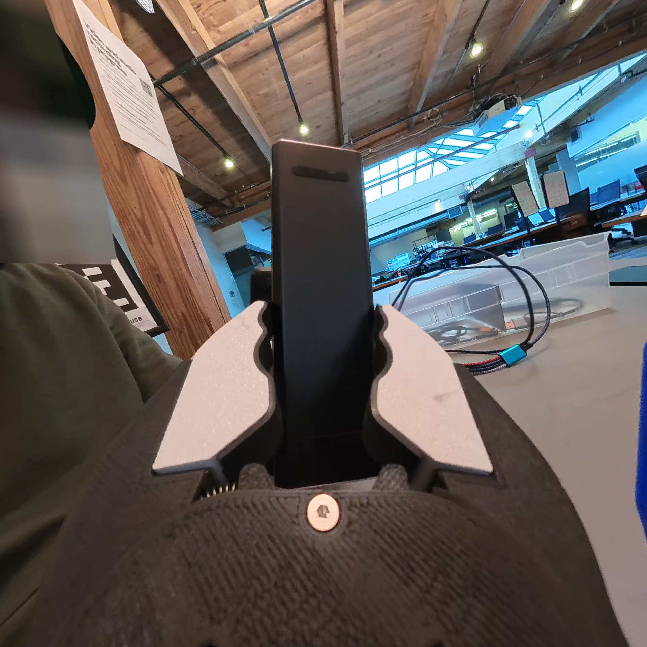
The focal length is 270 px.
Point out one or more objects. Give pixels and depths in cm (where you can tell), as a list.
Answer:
- blue splitter (513, 353): 31.2 cm
- clear bin (546, 280)

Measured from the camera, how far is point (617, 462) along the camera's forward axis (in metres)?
0.157

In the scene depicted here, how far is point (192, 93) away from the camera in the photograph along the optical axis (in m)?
3.043

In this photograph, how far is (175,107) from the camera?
3149 mm

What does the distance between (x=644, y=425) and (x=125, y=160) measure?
46.73 inches

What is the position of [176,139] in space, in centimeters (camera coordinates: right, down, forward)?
(-195.2, -244.9, 360.3)

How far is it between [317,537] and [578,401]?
26.8cm

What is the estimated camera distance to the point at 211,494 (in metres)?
0.062

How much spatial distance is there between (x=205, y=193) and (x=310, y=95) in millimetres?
2449

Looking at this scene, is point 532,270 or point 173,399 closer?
point 173,399

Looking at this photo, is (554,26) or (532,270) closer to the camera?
(532,270)

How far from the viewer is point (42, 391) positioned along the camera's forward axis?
0.263m

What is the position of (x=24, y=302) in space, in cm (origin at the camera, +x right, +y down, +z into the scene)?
(-32.4, -2.2, 29.4)

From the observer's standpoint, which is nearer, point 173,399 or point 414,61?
point 173,399

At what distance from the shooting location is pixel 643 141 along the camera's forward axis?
188.17 inches

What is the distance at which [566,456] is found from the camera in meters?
0.172

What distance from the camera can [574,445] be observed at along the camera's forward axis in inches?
7.01

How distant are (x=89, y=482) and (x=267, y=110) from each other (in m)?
4.605
